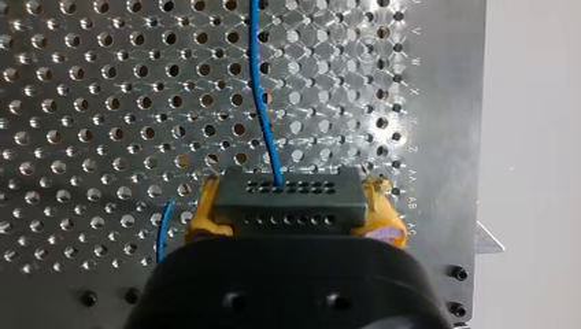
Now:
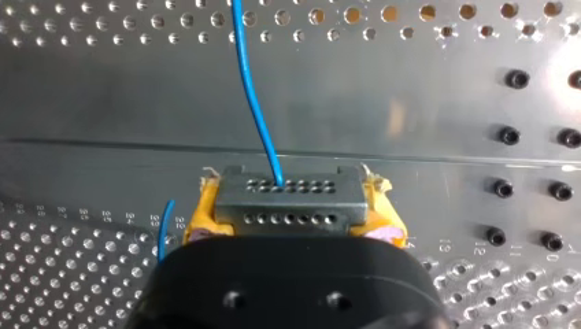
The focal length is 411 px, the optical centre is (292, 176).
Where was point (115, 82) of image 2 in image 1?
out of view
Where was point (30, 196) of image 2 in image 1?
out of view
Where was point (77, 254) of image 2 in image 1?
out of view
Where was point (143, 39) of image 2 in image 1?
out of view
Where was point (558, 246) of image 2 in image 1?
out of view
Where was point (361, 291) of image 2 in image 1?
on the gripper
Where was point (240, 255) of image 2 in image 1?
on the gripper
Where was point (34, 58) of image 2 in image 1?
out of view
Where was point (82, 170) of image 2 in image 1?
out of view
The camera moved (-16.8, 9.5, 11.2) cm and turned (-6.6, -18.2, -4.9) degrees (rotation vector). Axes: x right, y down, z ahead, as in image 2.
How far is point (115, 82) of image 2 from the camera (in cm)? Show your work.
Same point in image 1: out of view, so can't triangulate
Estimated depth: about 28.2 cm
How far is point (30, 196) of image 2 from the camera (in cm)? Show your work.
Same point in image 1: out of view, so can't triangulate
Estimated depth: about 32.8 cm
